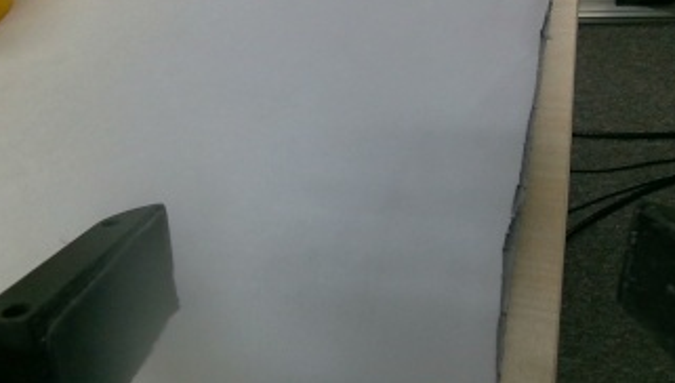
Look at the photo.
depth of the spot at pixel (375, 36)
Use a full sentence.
The distance from the camera to the spot at pixel (375, 36) comes out to 19.6 cm.
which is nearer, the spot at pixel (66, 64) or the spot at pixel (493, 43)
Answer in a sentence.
When the spot at pixel (66, 64) and the spot at pixel (493, 43) are compared by distance to the camera, the closer is the spot at pixel (493, 43).
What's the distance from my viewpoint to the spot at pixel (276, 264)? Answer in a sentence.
The camera is separated from the spot at pixel (276, 264) by 14.3 cm.
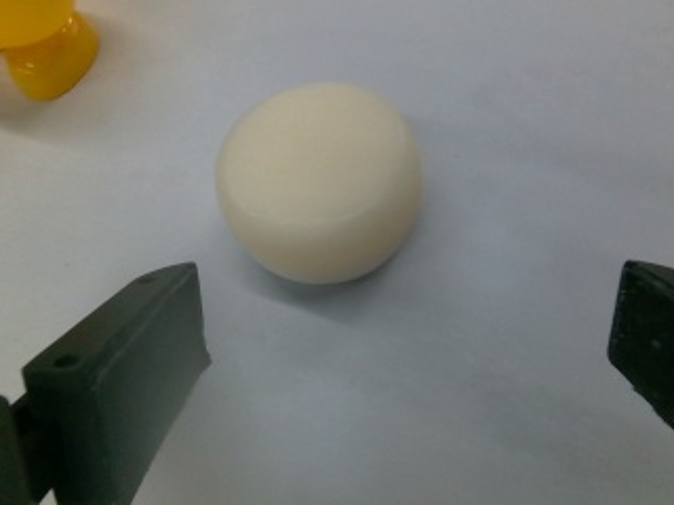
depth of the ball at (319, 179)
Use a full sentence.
The distance from the camera to the ball at (319, 179) comes out to 13.6 cm.
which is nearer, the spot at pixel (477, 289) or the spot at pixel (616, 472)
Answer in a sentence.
When the spot at pixel (477, 289) and the spot at pixel (616, 472) are compared by distance to the camera, the closer is the spot at pixel (616, 472).
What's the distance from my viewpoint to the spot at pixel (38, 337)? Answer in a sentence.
The camera is separated from the spot at pixel (38, 337) by 16.8 cm.
